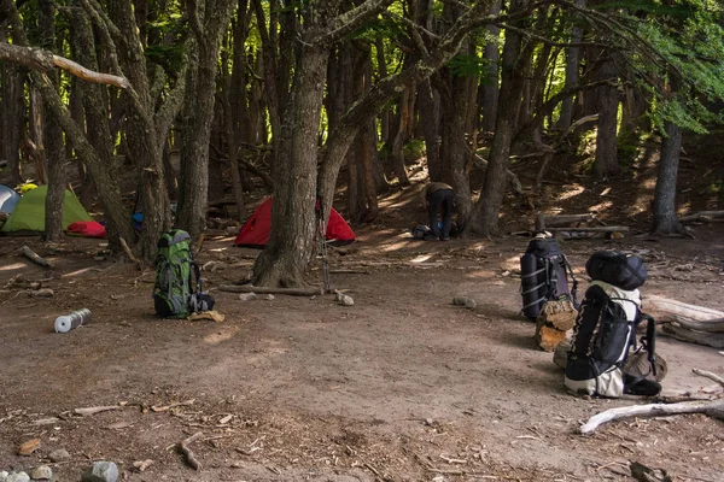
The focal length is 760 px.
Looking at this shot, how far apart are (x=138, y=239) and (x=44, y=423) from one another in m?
7.50

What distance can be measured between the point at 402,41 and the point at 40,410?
14.2 m

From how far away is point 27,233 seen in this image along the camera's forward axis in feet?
54.0

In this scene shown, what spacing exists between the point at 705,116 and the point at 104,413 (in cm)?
841

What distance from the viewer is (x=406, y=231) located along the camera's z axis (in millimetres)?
17047

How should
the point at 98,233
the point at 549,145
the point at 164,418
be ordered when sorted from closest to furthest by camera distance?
the point at 164,418 → the point at 98,233 → the point at 549,145

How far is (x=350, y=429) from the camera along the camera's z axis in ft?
17.1

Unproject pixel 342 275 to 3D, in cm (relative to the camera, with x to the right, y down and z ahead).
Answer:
(-31, 53, 1177)

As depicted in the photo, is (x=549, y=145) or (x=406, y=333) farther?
(x=549, y=145)

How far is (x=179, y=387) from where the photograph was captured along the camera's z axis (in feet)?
19.8

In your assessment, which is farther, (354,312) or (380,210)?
(380,210)

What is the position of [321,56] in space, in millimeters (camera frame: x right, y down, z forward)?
(-528, -2418, 9961)

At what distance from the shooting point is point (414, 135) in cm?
2642

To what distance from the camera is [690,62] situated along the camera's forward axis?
9.70 meters

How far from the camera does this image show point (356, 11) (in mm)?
9859

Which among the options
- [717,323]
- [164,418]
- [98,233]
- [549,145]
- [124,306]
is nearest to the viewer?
[164,418]

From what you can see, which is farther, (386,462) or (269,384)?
(269,384)

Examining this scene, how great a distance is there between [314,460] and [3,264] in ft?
32.4

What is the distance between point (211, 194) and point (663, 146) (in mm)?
11567

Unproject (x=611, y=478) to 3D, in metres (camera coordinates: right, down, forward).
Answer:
(1.50, 1.43, 4.59)

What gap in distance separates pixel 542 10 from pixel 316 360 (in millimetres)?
9606

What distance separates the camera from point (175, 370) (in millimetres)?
6496

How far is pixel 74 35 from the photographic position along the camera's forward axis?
12.7m
